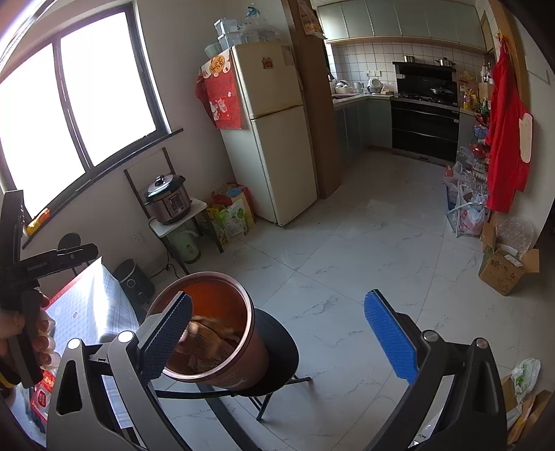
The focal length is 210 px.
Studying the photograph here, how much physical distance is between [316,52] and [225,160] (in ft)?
3.95

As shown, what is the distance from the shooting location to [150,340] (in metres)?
0.07

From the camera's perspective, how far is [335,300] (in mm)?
1101

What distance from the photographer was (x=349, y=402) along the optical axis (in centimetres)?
65.9

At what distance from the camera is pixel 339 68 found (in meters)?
2.55

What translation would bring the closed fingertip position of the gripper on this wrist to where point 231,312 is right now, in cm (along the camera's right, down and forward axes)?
(-11.3, 16.5, 36.8)

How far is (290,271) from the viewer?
1.34 meters

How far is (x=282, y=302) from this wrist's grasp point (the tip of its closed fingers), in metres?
1.10

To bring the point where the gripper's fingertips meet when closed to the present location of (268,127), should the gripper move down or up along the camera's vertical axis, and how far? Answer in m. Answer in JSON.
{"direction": "up", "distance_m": 0.691}

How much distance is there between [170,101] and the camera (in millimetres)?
1241

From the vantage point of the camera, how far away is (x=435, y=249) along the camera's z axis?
3.834ft

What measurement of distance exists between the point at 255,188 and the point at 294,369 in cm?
133.9

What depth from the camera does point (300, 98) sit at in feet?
4.34

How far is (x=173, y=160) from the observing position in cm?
144.9

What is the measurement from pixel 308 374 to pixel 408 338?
97.5 cm

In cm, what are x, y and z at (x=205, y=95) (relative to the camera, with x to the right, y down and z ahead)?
(-53.6, -101.9, 130.9)

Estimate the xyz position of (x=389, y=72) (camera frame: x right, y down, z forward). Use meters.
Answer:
(1.606, -2.245, 2.087)

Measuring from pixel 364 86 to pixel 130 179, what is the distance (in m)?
3.09

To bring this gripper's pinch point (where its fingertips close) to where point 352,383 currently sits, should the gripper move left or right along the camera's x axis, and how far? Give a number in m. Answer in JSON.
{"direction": "right", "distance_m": 0.338}

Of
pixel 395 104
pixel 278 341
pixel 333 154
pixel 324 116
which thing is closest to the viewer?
pixel 278 341

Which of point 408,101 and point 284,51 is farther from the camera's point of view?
point 408,101

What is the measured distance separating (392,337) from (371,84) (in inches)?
128.61

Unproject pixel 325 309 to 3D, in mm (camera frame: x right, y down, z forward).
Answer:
(265, 420, 1075)

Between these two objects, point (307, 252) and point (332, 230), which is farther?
point (332, 230)

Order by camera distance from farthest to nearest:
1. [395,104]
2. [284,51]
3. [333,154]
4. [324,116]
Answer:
[395,104] → [333,154] → [324,116] → [284,51]

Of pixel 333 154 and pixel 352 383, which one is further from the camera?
pixel 333 154

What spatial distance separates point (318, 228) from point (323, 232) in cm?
6.2
